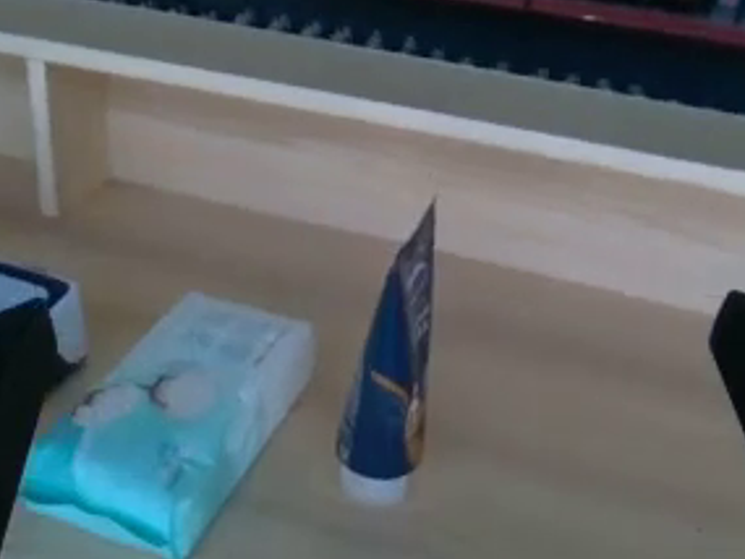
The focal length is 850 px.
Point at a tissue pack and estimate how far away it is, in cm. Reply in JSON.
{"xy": [139, 461], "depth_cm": 49.5}
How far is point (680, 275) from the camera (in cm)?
76.1
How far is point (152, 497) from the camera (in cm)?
48.0
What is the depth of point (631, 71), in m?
2.06
